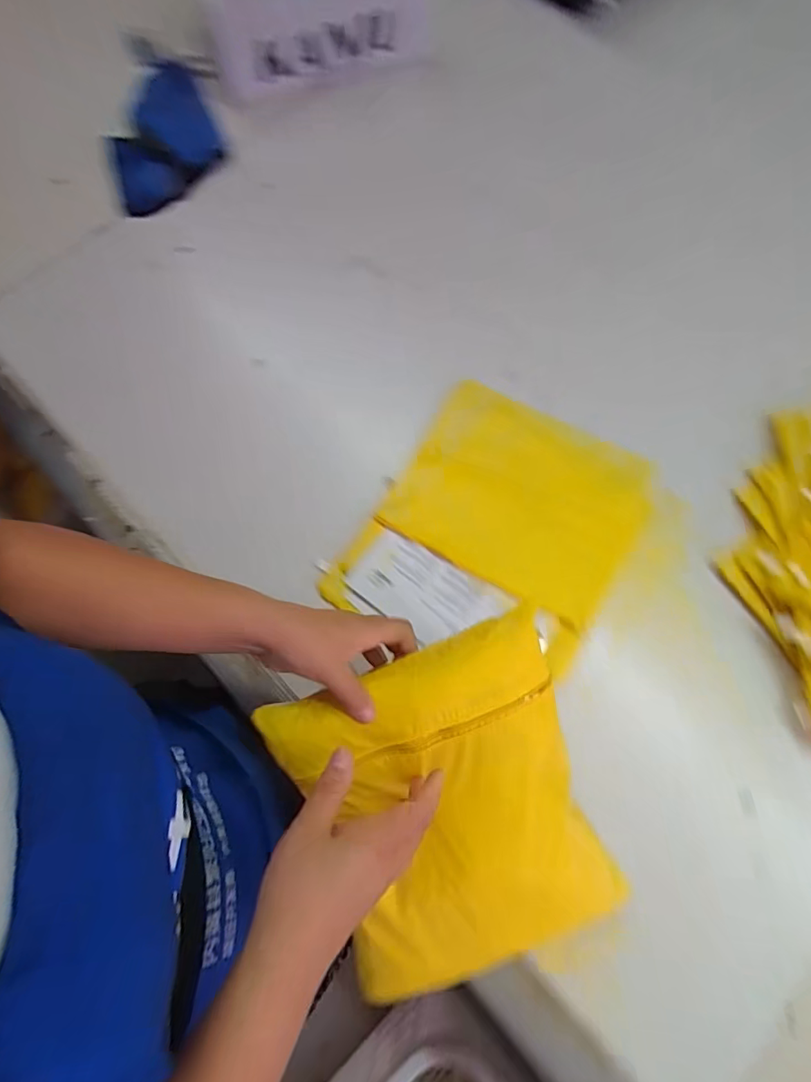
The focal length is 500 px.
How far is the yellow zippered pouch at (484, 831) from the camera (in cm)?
39.9
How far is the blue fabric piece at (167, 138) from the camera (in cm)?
75.3
